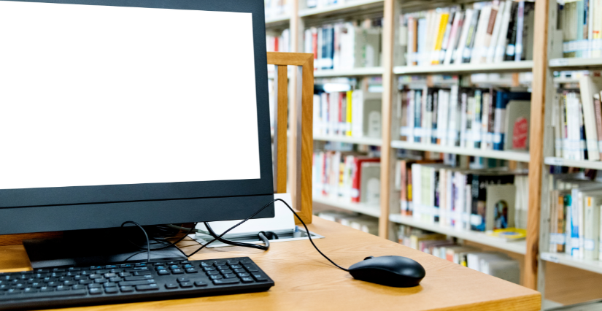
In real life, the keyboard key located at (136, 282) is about 4.8 centimeters long.
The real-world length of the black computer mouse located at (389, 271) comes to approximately 10.6 centimeters.
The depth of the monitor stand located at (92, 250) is 126.9 centimeters.
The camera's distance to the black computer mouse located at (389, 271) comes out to 115.8 centimeters.
